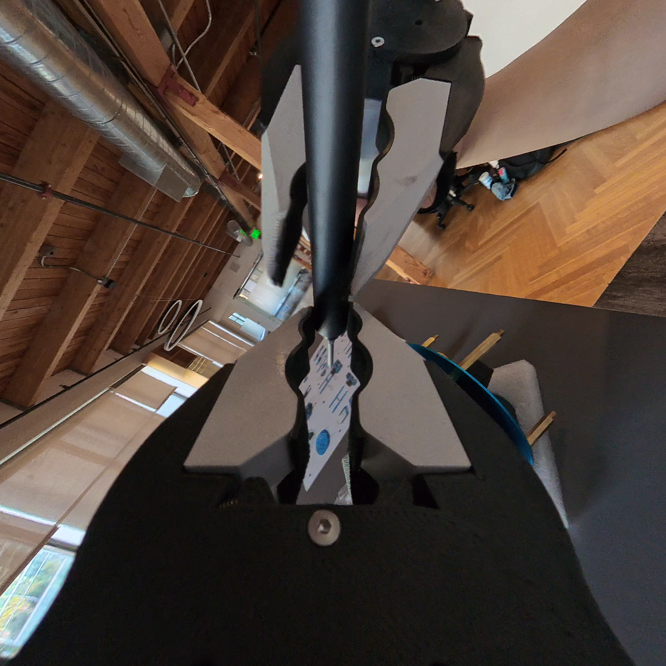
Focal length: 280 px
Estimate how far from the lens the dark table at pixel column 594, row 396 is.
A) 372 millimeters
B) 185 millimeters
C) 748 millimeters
B) 185 millimeters

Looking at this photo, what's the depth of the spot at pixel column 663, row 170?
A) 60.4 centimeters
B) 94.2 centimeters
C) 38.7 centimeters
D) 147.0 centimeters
D) 147.0 centimeters

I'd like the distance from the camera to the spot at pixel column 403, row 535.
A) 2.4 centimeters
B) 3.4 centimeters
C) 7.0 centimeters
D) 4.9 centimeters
D) 4.9 centimeters

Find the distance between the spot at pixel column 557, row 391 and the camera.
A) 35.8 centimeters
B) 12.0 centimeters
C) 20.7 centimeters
C) 20.7 centimeters

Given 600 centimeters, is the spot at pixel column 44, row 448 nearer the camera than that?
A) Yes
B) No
A) Yes

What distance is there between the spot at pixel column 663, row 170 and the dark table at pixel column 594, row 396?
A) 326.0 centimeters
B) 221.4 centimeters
B) 221.4 centimeters

